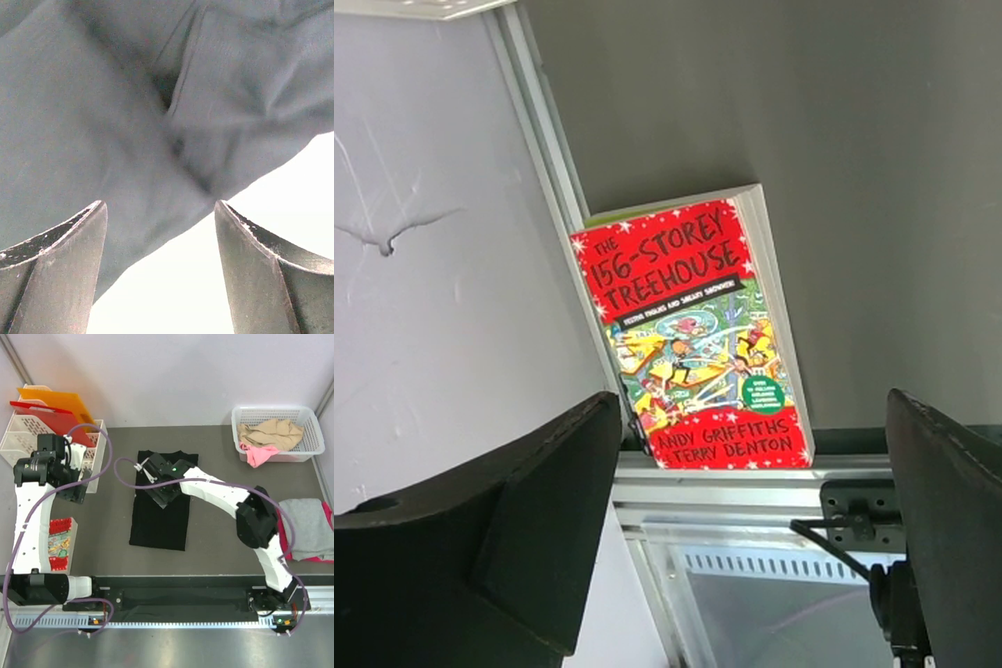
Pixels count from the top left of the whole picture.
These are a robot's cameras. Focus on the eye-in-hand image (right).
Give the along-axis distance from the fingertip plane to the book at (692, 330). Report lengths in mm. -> 163
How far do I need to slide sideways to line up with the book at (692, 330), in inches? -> 1.6 left
